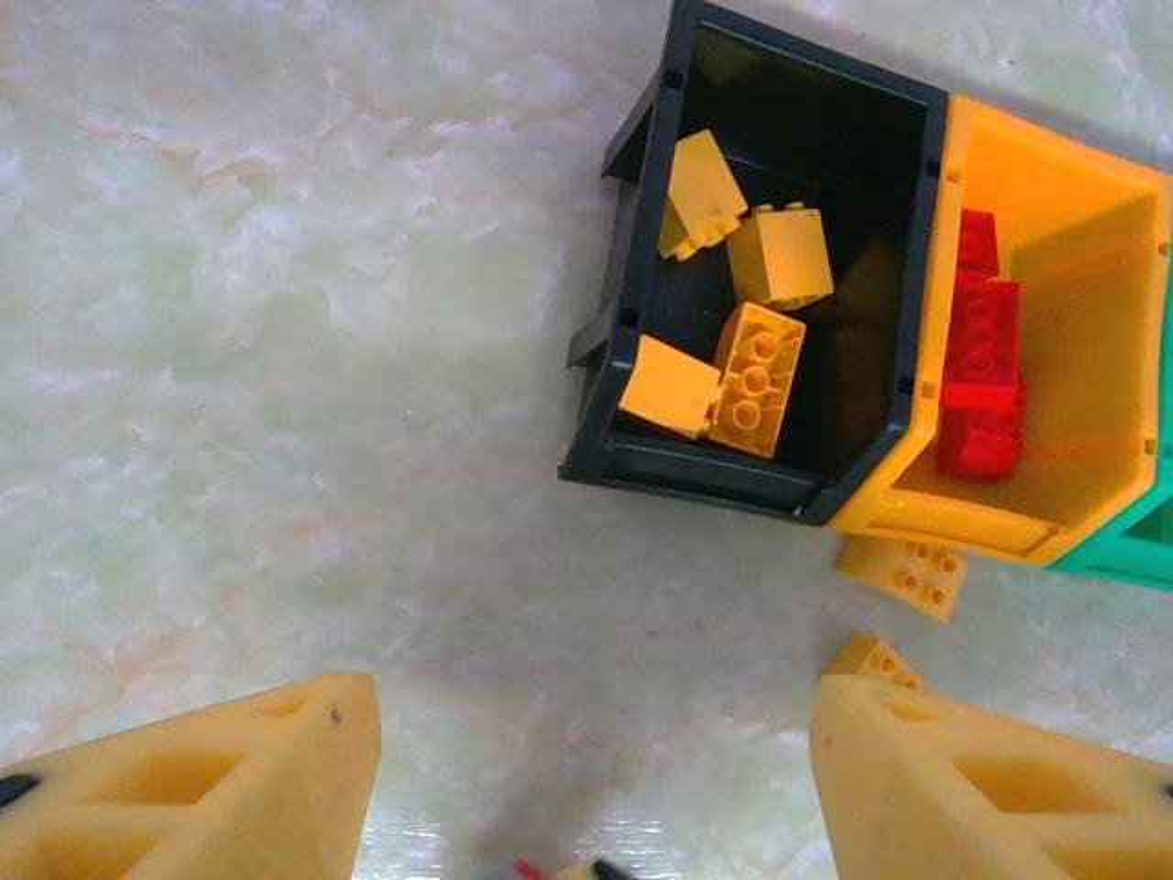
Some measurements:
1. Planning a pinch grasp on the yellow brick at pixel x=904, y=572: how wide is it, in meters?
0.028
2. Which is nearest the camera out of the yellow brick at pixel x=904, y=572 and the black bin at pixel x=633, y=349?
black bin
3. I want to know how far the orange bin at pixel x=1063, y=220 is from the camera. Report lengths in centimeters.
34.8
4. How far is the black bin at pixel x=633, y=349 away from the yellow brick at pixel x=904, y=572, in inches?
7.2
